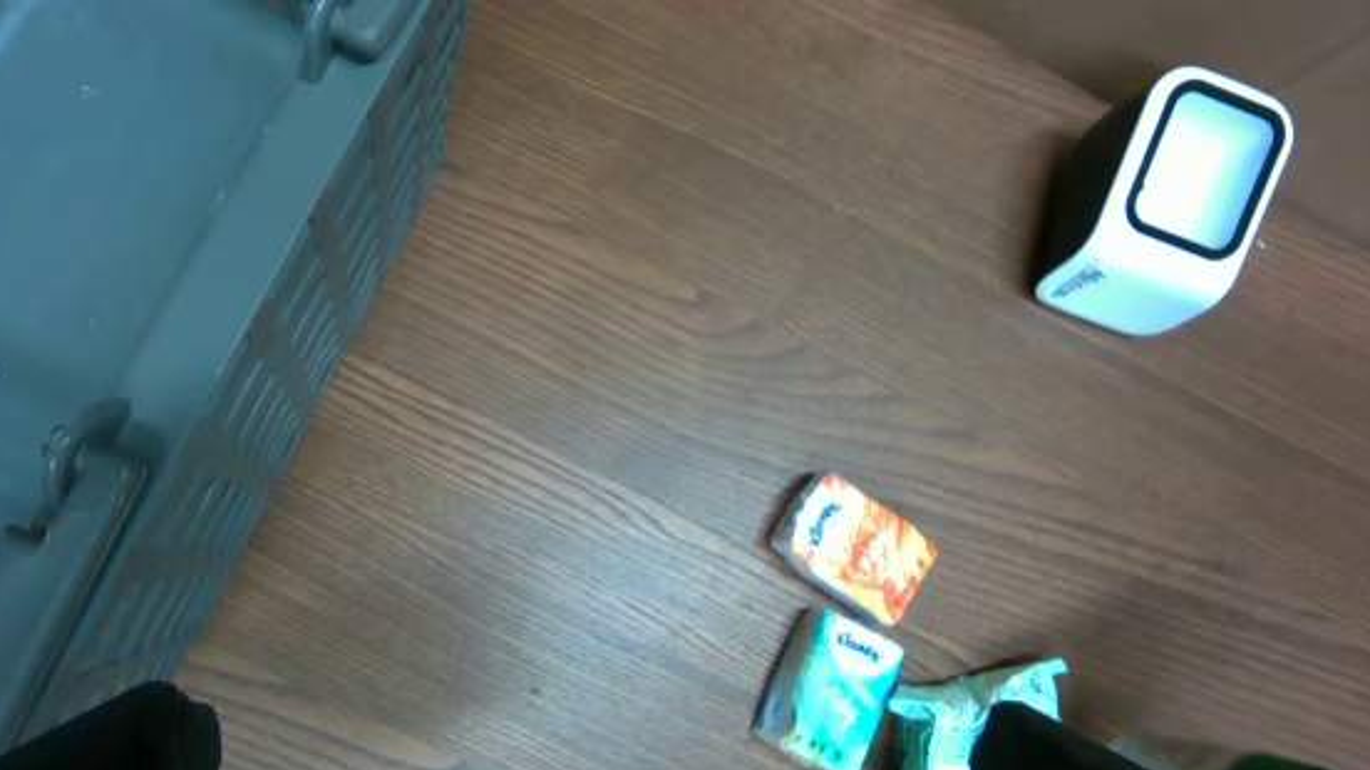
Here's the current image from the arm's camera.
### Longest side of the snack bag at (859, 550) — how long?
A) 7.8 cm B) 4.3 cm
A

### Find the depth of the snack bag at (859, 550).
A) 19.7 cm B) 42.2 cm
B

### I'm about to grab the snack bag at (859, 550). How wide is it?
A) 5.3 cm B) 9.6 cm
A

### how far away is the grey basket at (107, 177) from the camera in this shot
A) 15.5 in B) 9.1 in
A

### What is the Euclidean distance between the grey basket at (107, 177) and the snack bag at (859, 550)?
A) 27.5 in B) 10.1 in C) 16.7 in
C

